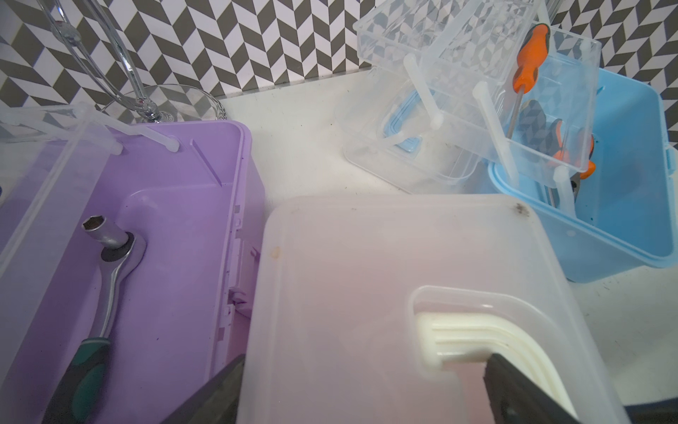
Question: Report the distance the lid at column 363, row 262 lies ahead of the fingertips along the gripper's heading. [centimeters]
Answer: 3.2 cm

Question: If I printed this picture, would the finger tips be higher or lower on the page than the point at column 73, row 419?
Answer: higher

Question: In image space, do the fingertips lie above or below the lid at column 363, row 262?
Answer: below

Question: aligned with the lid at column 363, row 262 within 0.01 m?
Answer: nope

